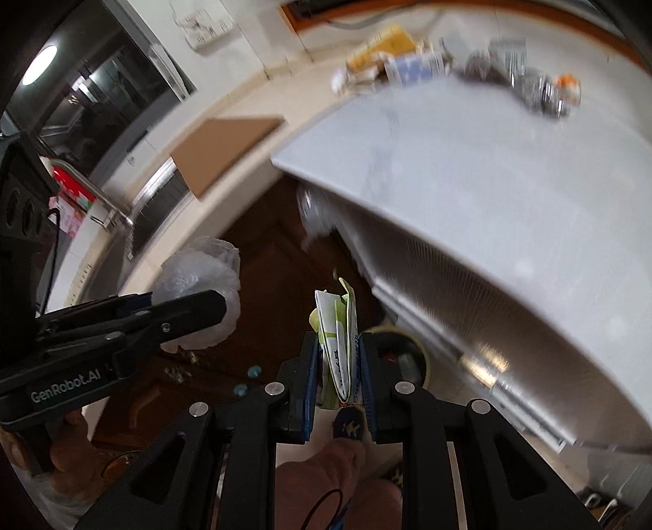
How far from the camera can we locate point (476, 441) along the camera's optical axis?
0.155ft

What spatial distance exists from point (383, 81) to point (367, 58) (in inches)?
2.75

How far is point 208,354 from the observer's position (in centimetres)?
44.5

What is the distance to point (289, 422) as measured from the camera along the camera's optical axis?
0.065 m

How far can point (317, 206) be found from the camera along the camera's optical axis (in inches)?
14.95

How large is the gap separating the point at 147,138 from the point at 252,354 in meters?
0.794

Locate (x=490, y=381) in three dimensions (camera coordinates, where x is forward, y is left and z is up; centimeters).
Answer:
(32.5, -27.0, -18.6)

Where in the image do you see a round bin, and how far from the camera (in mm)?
(408, 355), 732 mm

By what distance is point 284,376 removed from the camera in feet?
0.277

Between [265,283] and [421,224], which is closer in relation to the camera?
[421,224]

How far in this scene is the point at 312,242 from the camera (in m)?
0.477

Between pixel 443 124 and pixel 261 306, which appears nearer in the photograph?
pixel 443 124

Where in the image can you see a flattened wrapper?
[340, 338]

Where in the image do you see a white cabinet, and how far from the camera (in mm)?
(489,228), 138 mm

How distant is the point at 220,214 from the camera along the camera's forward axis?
31.2cm

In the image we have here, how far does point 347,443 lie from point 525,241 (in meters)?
0.749

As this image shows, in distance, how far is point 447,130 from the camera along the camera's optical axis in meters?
0.191

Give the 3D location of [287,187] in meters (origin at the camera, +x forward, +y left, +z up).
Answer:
(0.366, 0.058, 0.123)

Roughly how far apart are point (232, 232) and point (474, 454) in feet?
1.189

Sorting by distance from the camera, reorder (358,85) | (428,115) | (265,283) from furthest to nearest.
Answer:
(265,283)
(358,85)
(428,115)
